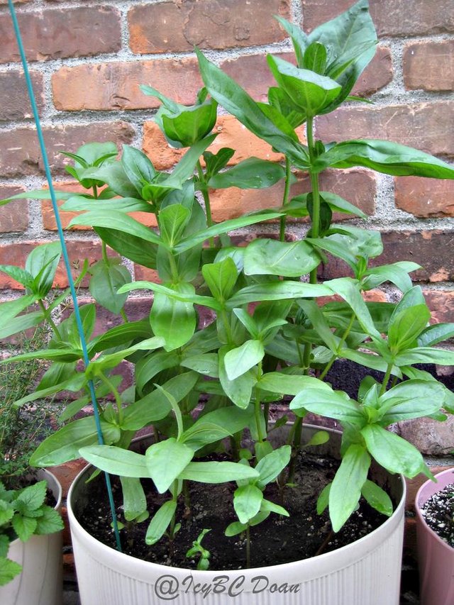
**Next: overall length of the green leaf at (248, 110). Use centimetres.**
In real life, the green leaf at (248, 110) is about 14.7 centimeters long.

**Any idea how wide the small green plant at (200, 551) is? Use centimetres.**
Edge to edge, the small green plant at (200, 551) spans 2.1 centimeters.

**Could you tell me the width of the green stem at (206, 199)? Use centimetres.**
The true width of the green stem at (206, 199) is 0.6 centimeters.

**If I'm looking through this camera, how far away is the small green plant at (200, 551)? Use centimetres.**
The camera's distance to the small green plant at (200, 551) comes out to 83.9 centimeters.

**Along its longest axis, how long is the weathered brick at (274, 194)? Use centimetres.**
The longest side of the weathered brick at (274, 194) is approximately 19.9 centimeters.

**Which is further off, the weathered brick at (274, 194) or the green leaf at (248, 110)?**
Between the weathered brick at (274, 194) and the green leaf at (248, 110), the one lying at greater depth is the weathered brick.

